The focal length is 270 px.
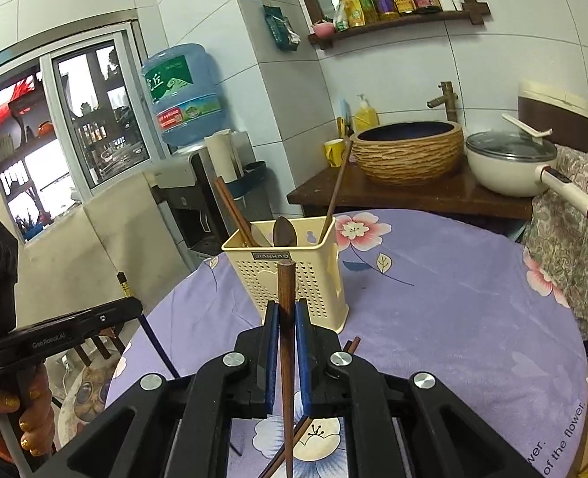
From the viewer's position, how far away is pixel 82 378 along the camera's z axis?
48.9 centimetres

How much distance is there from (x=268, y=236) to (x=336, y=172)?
0.72m

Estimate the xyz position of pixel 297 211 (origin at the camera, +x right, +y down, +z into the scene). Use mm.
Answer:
(15, -108, 1058)

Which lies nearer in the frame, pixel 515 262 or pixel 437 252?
pixel 515 262

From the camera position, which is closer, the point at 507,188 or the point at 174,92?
the point at 507,188

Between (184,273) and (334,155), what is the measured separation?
856mm

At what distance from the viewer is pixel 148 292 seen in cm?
104.9

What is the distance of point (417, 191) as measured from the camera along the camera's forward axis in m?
0.69

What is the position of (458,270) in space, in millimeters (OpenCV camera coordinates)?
(271, 51, 382)

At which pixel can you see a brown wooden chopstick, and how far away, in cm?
(286,294), 11.7 cm

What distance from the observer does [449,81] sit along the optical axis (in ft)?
2.53

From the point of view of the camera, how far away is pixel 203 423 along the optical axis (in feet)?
0.17

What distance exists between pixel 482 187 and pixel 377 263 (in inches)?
17.12

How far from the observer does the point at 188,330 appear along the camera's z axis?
44.6 cm

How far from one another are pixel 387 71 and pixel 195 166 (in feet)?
2.75

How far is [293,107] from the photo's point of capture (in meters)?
0.94

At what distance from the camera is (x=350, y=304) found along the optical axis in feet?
1.34

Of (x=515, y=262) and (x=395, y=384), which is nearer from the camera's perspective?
(x=395, y=384)
